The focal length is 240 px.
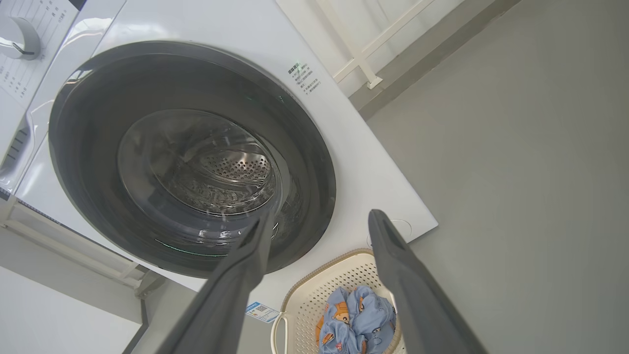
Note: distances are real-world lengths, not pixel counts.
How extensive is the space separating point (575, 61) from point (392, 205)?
0.645 metres

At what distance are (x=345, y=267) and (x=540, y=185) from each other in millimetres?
437

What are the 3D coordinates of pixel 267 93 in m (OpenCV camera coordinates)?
(-0.059, -0.113, 0.327)

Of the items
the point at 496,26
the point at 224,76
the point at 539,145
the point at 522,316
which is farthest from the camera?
the point at 496,26

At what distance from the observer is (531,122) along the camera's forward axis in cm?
57.9

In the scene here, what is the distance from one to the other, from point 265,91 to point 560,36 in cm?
93.1

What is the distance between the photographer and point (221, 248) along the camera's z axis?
1.700ft

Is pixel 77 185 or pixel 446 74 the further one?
pixel 446 74

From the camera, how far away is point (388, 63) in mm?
1189

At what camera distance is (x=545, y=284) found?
0.381 m

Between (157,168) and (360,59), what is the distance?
3.077ft

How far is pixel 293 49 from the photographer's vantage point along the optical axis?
340 millimetres

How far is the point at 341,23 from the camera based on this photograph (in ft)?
3.302

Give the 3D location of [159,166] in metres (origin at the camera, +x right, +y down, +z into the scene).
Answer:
(-0.293, -0.021, 0.469)

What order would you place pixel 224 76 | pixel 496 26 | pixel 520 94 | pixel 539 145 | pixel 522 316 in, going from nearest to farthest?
pixel 224 76, pixel 522 316, pixel 539 145, pixel 520 94, pixel 496 26

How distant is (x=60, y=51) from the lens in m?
0.312

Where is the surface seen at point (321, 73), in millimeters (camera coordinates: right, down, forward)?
(15, -154, 359)

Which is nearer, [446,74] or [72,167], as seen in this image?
[72,167]

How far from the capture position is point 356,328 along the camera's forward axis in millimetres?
464

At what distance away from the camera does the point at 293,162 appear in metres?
0.397

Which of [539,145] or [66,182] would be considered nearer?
[66,182]

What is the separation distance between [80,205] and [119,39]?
29.5cm

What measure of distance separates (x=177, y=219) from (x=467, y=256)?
0.602 m
